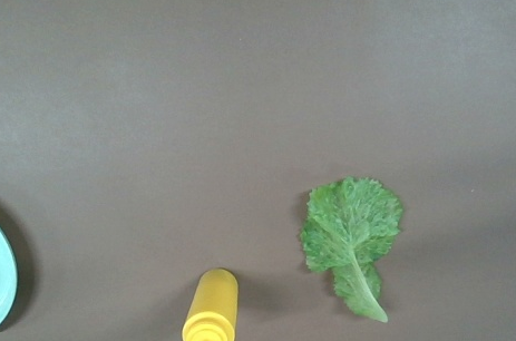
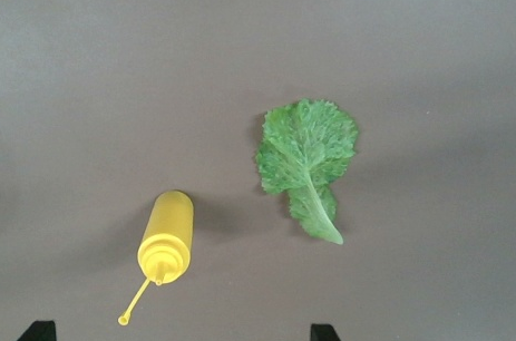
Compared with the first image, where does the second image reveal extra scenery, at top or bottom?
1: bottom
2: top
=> 1
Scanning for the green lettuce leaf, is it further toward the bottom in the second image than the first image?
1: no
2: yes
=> 1
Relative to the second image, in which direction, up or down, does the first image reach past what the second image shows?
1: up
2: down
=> 1
